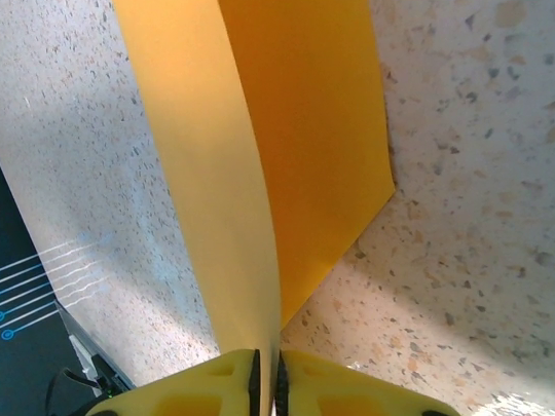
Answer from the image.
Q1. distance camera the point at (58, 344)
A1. 69.7 cm

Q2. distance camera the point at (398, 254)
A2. 9.9 cm

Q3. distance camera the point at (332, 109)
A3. 8.7 cm

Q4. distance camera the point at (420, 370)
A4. 10.7 cm

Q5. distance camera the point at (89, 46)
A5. 18.8 cm

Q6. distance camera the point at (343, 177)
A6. 9.2 cm

